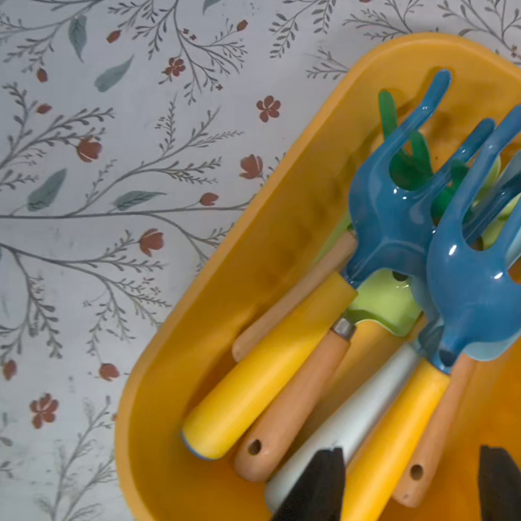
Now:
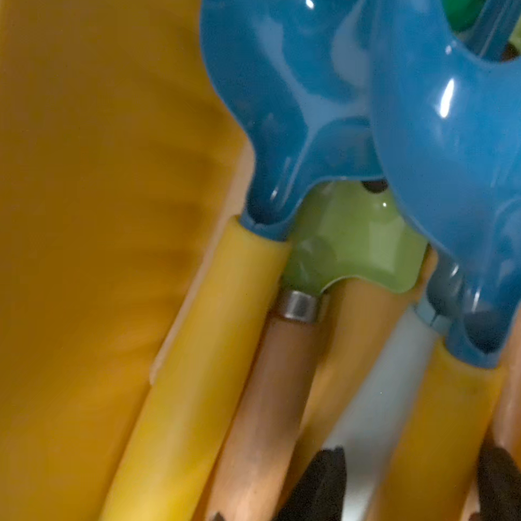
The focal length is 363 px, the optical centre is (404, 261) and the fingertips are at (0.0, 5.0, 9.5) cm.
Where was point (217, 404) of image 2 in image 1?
[287, 372]
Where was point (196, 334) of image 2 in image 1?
[292, 326]
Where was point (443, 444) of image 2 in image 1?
[415, 408]
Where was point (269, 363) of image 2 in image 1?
[319, 355]
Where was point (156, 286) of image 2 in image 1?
[257, 294]
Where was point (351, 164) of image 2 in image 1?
[393, 264]
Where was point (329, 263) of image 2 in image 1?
[364, 309]
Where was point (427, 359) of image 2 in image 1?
[415, 366]
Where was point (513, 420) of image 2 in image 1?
[444, 418]
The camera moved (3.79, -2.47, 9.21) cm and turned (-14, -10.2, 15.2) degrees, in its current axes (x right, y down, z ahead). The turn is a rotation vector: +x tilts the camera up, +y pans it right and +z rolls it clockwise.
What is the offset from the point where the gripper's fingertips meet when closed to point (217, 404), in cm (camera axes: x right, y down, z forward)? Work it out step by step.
Match in image 1: (287, 372)
Lens distortion: small
With the camera's turn undone = (287, 372) rotated by (14, 10.2, -15.2) degrees = (378, 295)
Disparity in x = 378 - 217 = 161 px
Pixels from centre = 378 - 404 = -26 px
Depth = (focal length · move right - pixels from centre · move ahead) / disparity = (363 · 3.79 - (-26) · 9.21) / 161 = (1375.77 - (-239.46)) / 161 = 1615.23 / 161 = 10.0 cm
Right of the camera ≈ -5.1 cm
Down from the camera ≈ 3.7 cm
Offset = (right, down, depth) - fingertips = (-5.1, 3.7, 10.0) - (0.0, 5.0, 9.5) = (-5.1, -1.3, 0.5) cm
Between the fingers? no
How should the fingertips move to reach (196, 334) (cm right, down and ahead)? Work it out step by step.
Match in image 1: (292, 326)
Lens distortion: small
With the camera's turn undone = (292, 326) rotated by (14, 10.2, -15.2) degrees = (369, 254)
Disparity in x = 369 - 196 = 173 px
Pixels from centre = 369 - 404 = -35 px
Depth = (focal length · move right - pixels from centre · move ahead) / disparity = (363 · 3.79 - (-35) · 9.21) / 173 = (1375.77 - (-322.35)) / 173 = 1698.12 / 173 = 9.8 cm
Right of the camera = (x - centre x) · depth / focal length = (196 - 404) · 9.8 / 363 = -5.6 cm
Down from the camera = (y - centre y) · depth / focal length = (334 - 261) · 9.8 / 363 = 2.0 cm
Offset = (right, down, depth) - fingertips = (-5.6, 2.0, 9.8) - (0.0, 5.0, 9.5) = (-5.6, -3.0, 0.3) cm
Between the fingers? no
